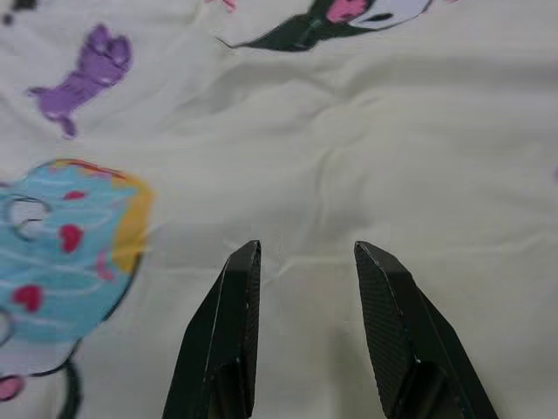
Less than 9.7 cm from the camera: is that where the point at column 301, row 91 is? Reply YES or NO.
NO
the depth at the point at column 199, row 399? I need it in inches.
about 2.4 in
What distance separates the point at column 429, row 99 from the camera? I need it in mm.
about 207 mm
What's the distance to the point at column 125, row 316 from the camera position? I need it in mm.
about 155 mm
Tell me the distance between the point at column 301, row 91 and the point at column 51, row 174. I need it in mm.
about 169 mm
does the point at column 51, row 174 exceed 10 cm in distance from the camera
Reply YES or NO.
YES
